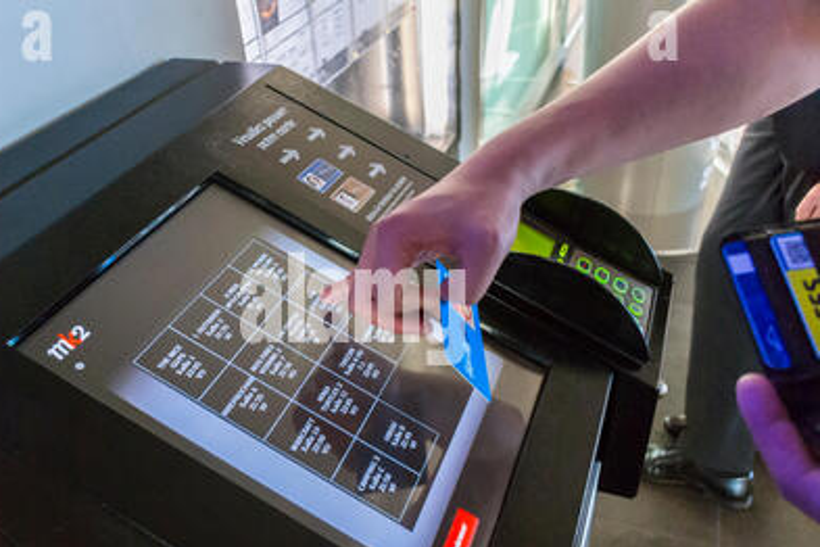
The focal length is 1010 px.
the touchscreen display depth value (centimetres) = 51.0
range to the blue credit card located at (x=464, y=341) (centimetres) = 53.0
